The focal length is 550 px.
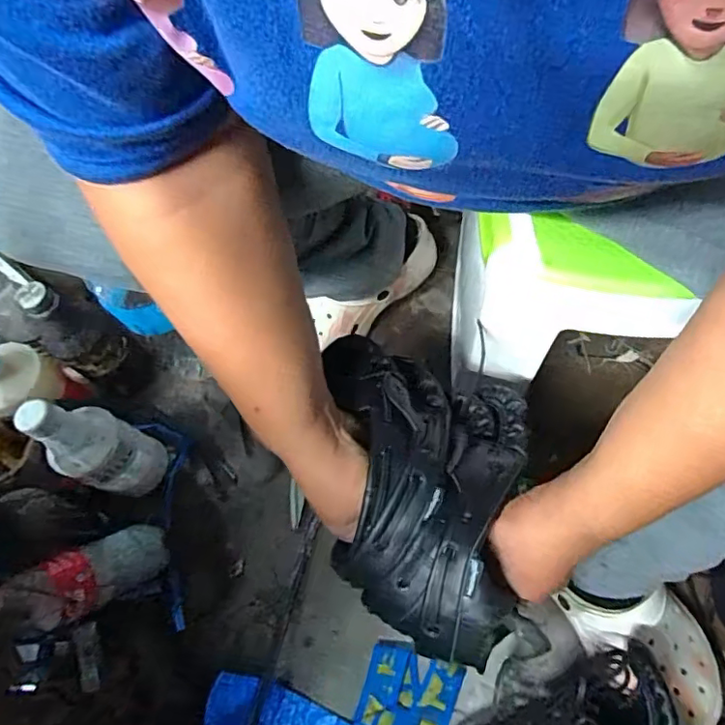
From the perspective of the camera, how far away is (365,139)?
19.6 cm

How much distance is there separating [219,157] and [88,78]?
9.0cm

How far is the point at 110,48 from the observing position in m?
0.195

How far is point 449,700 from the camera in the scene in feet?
1.702

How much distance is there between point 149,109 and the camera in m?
0.227

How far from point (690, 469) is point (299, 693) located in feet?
1.444

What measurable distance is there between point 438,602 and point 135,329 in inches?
15.48

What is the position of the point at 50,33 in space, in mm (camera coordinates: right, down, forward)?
(-100, -106, 186)

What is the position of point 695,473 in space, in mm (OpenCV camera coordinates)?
(171, 57, 267)

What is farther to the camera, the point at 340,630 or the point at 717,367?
the point at 340,630

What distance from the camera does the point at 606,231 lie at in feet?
1.187

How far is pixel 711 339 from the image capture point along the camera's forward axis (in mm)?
247

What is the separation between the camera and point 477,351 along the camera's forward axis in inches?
21.09

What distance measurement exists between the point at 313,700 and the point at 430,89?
1.814ft

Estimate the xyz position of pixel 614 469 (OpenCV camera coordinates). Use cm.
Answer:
(13.9, 5.9, 29.2)

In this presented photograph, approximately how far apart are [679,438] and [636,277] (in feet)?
0.533

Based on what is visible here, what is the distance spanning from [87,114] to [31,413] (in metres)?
0.347

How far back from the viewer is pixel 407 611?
14.09 inches

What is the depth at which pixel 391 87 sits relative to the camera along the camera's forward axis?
17.4 centimetres

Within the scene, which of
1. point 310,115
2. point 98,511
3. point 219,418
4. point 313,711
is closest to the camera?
point 310,115

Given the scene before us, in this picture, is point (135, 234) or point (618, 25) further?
point (135, 234)

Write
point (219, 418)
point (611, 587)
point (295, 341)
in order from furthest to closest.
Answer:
point (219, 418) → point (611, 587) → point (295, 341)

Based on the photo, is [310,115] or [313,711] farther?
[313,711]
